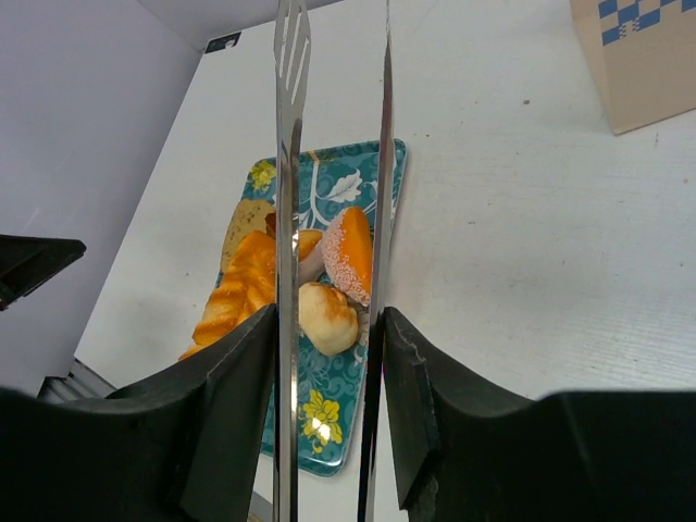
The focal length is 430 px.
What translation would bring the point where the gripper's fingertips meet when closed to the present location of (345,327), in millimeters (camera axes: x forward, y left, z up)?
(262, -3, -42)

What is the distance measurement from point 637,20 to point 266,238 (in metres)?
0.365

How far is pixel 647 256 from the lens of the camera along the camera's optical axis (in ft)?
1.104

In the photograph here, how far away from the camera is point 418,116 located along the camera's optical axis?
1.688 feet

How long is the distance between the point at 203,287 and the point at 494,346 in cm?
43.6

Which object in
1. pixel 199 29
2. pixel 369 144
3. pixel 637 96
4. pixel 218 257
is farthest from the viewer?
pixel 199 29

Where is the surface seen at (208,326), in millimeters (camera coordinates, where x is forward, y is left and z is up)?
(474, 156, -66)

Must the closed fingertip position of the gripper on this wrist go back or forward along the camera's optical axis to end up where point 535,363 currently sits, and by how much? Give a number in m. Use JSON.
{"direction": "forward", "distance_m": 0.207}

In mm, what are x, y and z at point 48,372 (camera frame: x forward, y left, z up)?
(799, 569, -200)

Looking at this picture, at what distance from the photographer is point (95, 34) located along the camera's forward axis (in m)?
0.789

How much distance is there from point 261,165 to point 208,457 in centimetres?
60.6

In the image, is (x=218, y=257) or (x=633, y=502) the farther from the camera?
(x=218, y=257)

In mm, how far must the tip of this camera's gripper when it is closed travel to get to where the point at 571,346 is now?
277

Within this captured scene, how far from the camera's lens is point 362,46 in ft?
2.021

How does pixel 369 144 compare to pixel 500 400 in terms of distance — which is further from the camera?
pixel 369 144

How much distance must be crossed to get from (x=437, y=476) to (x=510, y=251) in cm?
36.9

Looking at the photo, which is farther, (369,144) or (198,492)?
(369,144)

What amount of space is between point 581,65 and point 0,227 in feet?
2.908

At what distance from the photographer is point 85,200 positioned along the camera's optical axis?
0.810 metres

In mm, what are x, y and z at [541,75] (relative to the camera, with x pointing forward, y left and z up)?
(441, -201, 200)

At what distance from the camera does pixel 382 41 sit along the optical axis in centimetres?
59.5

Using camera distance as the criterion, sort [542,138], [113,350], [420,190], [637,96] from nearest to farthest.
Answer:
[637,96] < [542,138] < [420,190] < [113,350]

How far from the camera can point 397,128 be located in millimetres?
526

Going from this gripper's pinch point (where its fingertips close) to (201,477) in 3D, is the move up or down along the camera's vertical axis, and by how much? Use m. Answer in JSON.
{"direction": "down", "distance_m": 0.019}

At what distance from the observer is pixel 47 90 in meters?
0.743

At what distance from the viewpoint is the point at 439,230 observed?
1.472ft

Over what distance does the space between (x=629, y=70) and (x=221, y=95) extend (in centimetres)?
68.2
